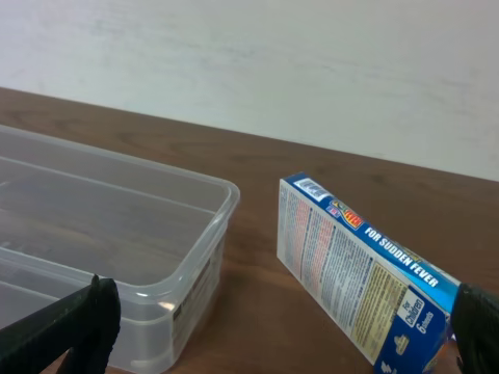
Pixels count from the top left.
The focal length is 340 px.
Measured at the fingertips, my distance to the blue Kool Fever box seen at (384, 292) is 6.2 inches.
